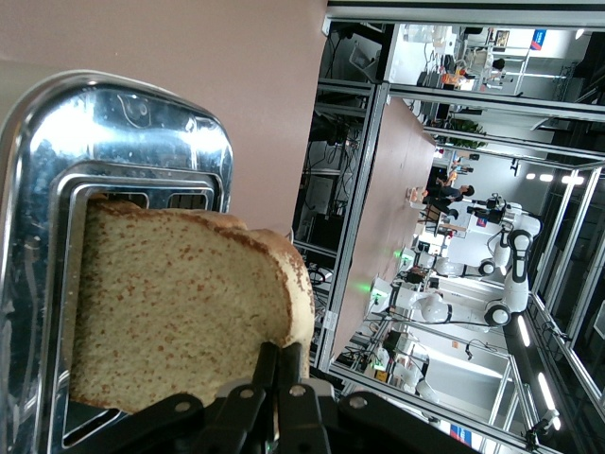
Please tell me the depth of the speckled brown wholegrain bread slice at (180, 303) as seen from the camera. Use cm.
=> Around 16.7 centimetres.
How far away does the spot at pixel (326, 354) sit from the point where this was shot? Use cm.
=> 155.3 centimetres or so.
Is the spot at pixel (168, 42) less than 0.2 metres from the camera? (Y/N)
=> N.
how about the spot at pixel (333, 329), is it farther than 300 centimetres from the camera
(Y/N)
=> N.
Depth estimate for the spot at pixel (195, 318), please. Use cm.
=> Roughly 16.5 centimetres.
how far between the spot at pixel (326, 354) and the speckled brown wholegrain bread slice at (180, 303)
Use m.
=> ~1.481 metres
